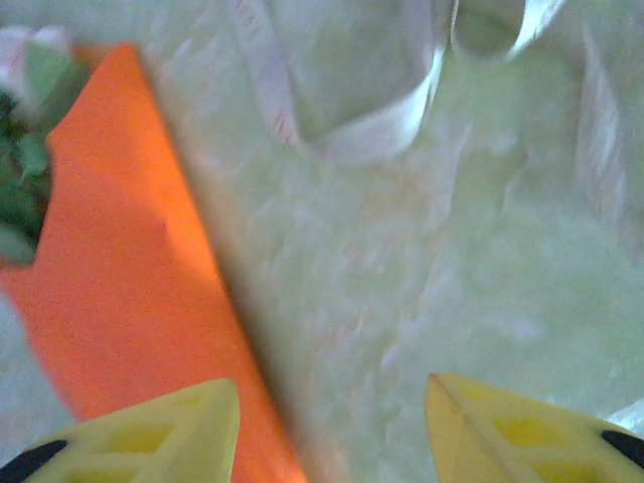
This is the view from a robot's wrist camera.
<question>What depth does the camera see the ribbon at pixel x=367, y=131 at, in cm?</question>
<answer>The camera is 21.8 cm from the ribbon at pixel x=367, y=131.</answer>
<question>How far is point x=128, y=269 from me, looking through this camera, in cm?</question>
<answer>Roughly 28.1 cm.</answer>
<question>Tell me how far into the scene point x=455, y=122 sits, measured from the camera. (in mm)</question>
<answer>Maybe 197 mm.</answer>
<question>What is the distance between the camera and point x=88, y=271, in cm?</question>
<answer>Maybe 29.8 cm.</answer>
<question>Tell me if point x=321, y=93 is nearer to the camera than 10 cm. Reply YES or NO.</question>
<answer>NO</answer>
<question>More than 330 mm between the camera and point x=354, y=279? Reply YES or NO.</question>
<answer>NO</answer>
